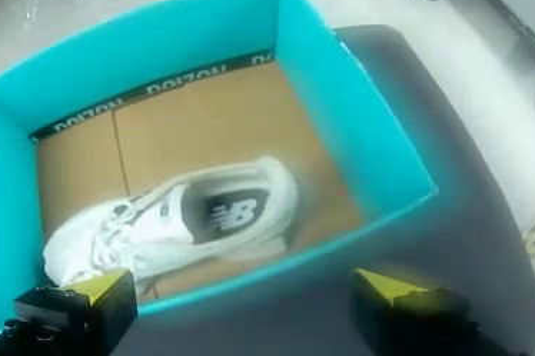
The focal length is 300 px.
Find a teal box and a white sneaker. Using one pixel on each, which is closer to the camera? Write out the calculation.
Teal box: pixel (180, 33), depth ≈ 33.1 cm
White sneaker: pixel (232, 212), depth ≈ 29.7 cm
Compare the depths: 29.7 < 33.1
Answer: white sneaker
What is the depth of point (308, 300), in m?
0.31
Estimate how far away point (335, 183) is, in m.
0.36
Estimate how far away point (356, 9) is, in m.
1.59
